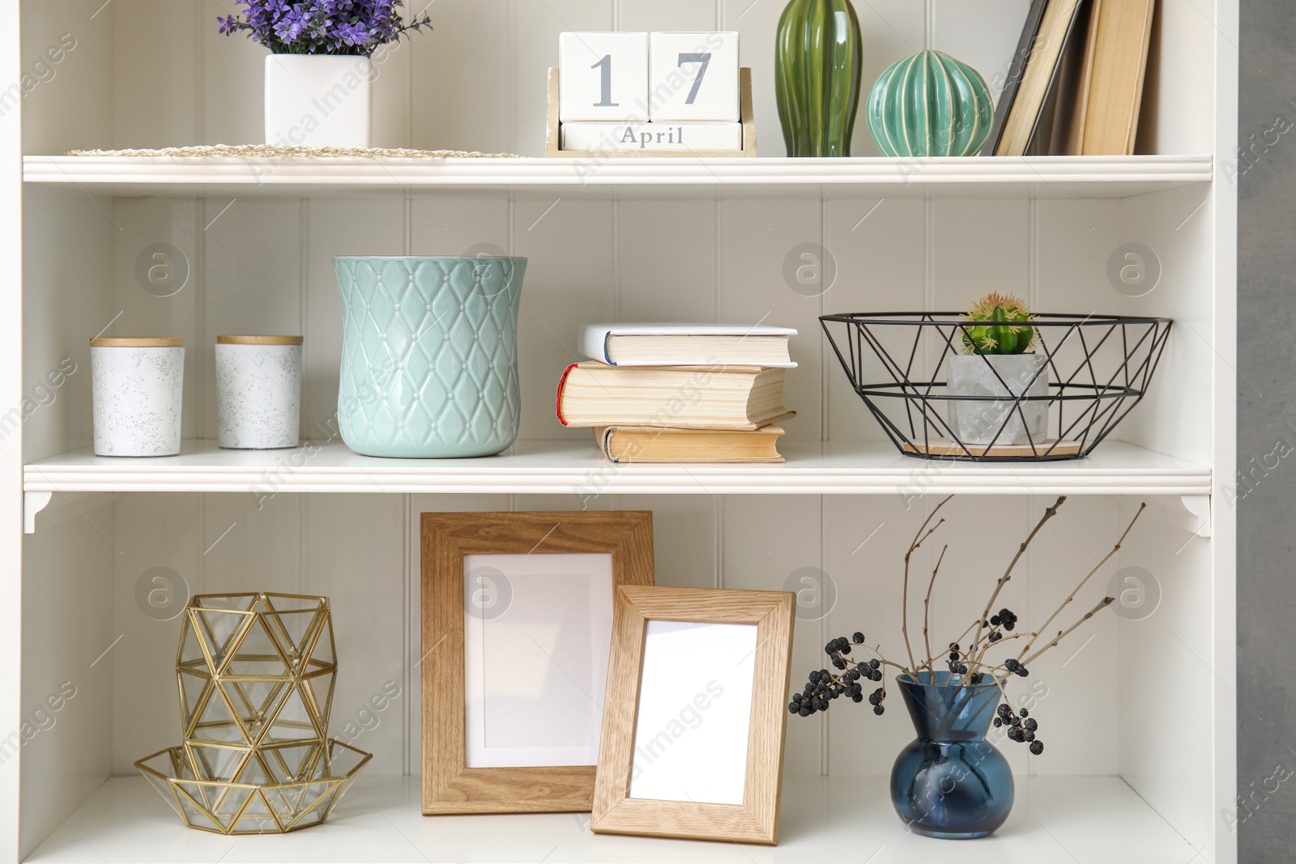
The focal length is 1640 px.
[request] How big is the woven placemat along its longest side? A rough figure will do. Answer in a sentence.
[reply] I'd say 1 foot.
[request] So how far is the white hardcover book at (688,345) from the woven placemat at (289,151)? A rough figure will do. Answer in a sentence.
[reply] My estimate is 1 foot.
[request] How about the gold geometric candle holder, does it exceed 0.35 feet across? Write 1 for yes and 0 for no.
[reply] 1
